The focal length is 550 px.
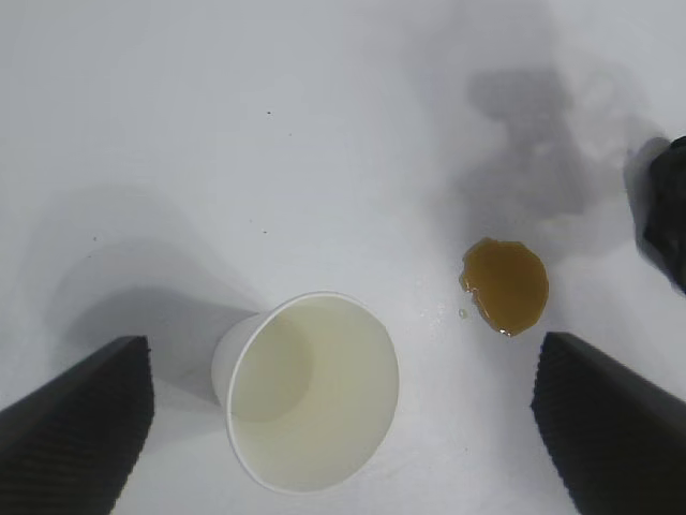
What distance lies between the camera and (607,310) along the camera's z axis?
1.208 ft

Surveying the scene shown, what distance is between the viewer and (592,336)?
360 mm

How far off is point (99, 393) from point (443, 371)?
23.8 cm

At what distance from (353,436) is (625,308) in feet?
0.778

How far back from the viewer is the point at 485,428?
319mm

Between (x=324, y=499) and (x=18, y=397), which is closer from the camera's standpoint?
(x=18, y=397)

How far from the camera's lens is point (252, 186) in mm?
275

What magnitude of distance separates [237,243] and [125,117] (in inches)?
2.97

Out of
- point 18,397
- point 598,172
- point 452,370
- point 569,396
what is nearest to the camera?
point 569,396

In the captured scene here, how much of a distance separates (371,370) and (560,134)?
0.222 m

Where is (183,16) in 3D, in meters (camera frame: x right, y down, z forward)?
(-0.080, -0.109, 0.269)

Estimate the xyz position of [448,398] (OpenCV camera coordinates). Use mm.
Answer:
(55, 87, 311)

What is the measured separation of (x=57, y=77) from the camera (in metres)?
0.242

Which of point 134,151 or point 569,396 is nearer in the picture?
point 569,396

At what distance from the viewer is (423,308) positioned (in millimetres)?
310

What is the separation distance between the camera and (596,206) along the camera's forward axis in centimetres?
37.4

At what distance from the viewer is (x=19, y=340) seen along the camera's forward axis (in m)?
0.226

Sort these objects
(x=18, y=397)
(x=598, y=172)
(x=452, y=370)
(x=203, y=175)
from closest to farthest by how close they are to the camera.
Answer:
(x=18, y=397) < (x=203, y=175) < (x=452, y=370) < (x=598, y=172)

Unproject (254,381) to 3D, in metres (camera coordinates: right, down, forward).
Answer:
(-0.045, 0.065, 0.264)

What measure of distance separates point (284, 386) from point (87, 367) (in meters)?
0.175

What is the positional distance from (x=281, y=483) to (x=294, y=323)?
9.0cm

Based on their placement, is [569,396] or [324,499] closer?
[569,396]

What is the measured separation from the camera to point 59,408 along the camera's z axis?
0.088 meters
